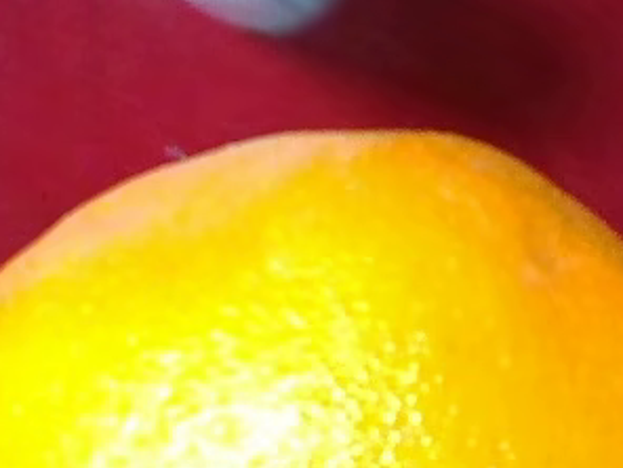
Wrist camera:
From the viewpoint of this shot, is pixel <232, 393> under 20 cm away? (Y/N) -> Y
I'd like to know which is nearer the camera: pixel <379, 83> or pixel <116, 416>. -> pixel <116, 416>
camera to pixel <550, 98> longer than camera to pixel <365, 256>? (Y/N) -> Y
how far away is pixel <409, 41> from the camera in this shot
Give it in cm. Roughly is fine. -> 35
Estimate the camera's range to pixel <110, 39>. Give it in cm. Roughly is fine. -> 36
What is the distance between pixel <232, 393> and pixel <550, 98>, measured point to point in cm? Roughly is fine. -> 28
